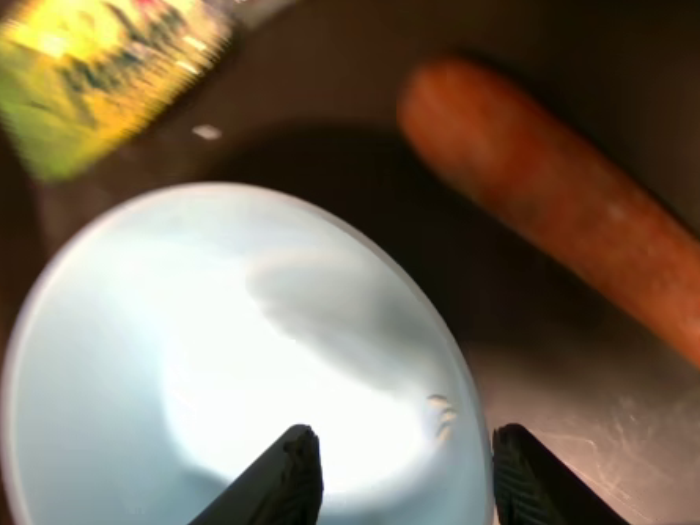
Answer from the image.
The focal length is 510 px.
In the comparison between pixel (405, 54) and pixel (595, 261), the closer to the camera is pixel (595, 261).
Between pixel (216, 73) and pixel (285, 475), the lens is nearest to pixel (285, 475).
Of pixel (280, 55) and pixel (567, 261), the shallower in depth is pixel (567, 261).
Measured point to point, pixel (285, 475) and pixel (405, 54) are 117 mm apart.
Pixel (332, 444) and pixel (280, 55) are 118 mm apart.
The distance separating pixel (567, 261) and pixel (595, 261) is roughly 7 mm.
